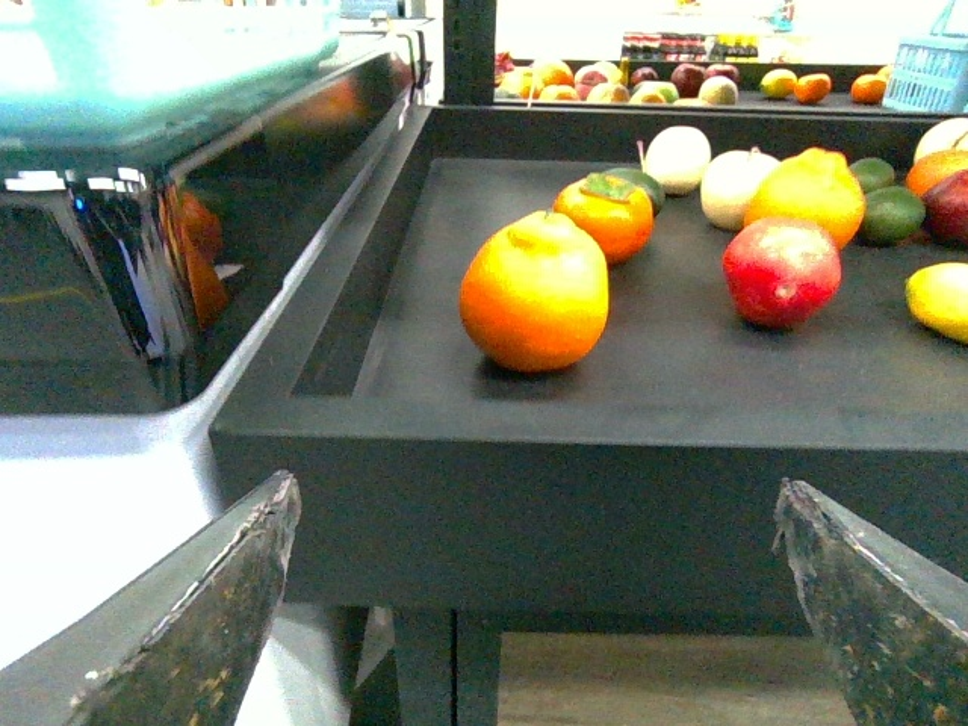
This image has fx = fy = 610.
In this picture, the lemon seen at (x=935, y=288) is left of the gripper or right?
Right, that's it.
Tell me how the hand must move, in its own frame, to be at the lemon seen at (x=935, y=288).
Go 30.7 cm to the right, 9.0 cm down and 31.1 cm forward.
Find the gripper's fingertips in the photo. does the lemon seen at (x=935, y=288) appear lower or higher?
The lemon seen at (x=935, y=288) is higher in the photo.
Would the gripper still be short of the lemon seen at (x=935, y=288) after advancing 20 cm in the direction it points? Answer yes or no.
Yes
